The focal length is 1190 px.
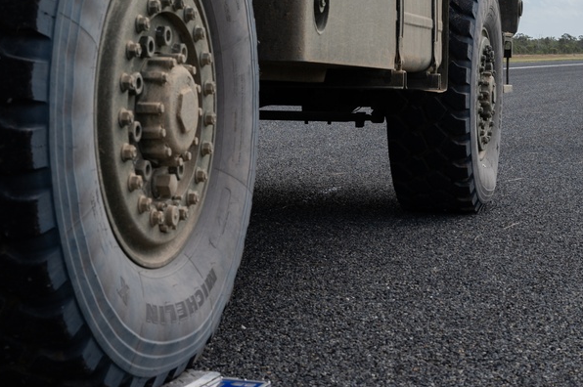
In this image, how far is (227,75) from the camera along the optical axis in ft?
10.2

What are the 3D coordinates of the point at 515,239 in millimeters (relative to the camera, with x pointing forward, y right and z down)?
(5274, 992, 207)

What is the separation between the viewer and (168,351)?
2703 mm

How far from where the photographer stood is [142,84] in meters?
2.64

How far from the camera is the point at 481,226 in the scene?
5668mm

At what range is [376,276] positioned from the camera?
4466 millimetres

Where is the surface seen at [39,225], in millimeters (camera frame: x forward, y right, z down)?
(2193, -455, 57)

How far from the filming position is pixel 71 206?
2276 millimetres

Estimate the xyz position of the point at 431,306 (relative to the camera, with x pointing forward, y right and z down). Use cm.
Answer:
(398, 47, 38)

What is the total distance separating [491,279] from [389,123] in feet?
5.10

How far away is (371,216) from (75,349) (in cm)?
368

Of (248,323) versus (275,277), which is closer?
(248,323)

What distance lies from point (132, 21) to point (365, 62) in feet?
5.56

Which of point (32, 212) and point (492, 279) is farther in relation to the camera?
point (492, 279)

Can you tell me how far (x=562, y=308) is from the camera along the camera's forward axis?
13.0 feet

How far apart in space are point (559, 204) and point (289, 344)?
3286 mm

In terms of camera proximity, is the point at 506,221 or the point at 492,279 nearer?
the point at 492,279

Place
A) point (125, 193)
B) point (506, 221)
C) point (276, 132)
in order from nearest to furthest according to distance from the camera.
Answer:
point (125, 193) → point (506, 221) → point (276, 132)

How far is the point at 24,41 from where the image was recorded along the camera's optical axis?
217cm

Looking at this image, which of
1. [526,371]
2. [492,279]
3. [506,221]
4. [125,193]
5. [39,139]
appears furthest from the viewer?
[506,221]

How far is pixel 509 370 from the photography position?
3.22 metres

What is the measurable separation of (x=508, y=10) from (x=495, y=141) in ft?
3.24

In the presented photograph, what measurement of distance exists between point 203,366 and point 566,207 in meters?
3.52
